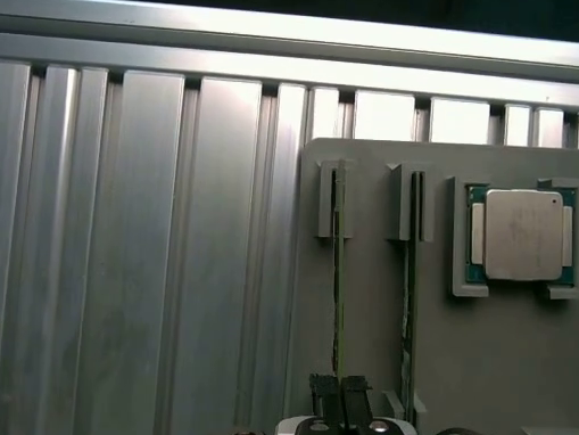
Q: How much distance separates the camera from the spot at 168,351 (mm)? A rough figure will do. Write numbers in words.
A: two hundred twenty-six millimetres
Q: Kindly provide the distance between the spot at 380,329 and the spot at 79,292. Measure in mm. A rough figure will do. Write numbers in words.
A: one hundred fifty-one millimetres
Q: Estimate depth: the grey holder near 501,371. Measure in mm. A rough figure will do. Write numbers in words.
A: two hundred eleven millimetres
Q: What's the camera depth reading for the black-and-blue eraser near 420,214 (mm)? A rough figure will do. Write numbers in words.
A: no black-and-blue eraser in view
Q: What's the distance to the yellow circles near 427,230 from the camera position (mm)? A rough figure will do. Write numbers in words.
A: no yellow circles in view
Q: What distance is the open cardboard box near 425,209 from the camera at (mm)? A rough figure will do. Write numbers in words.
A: open cardboard box not visible
